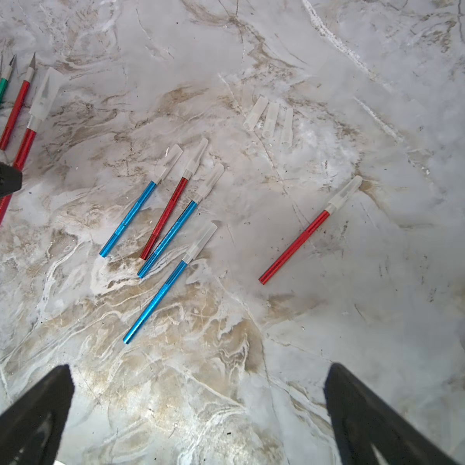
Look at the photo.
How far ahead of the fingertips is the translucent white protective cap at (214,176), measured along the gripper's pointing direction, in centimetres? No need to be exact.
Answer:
22 centimetres
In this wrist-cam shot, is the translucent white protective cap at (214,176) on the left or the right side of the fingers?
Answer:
right
